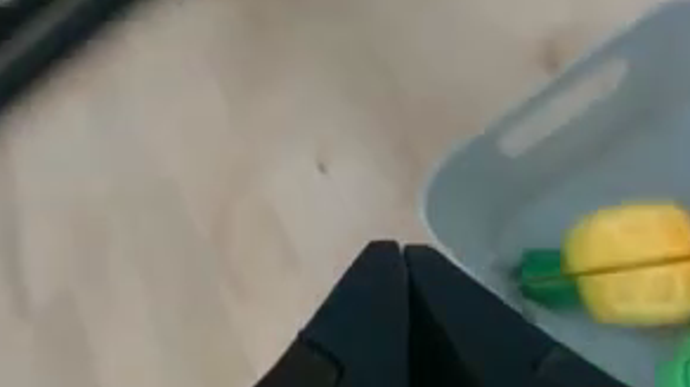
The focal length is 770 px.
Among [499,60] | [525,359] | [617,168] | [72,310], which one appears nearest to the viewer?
[525,359]

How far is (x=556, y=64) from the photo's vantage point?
0.358m

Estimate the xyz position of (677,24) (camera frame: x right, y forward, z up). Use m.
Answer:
(0.131, 0.298, 0.067)

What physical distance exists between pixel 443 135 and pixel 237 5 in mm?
164

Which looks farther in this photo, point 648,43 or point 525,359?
point 648,43

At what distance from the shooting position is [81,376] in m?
0.437

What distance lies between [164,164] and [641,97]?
26.5 centimetres

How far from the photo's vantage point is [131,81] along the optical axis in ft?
1.580

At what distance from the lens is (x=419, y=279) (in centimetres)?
9.4

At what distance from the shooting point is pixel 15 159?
1.679ft

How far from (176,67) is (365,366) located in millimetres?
422

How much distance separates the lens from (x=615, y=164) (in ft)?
1.095

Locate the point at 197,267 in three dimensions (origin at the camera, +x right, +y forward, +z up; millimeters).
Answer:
(-81, 420, -40)

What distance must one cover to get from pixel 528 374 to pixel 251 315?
0.337m

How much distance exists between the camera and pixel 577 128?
0.337 meters

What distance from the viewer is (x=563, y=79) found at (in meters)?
0.306

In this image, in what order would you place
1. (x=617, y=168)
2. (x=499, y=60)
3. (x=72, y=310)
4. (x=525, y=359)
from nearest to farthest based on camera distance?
(x=525, y=359) < (x=617, y=168) < (x=499, y=60) < (x=72, y=310)

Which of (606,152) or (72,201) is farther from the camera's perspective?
(72,201)

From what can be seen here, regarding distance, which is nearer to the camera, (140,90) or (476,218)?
(476,218)

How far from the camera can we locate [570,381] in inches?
2.66

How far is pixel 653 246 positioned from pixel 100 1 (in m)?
0.376

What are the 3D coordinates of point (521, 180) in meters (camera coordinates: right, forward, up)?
(0.079, 0.345, 0.006)

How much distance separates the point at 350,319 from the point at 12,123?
1.643ft
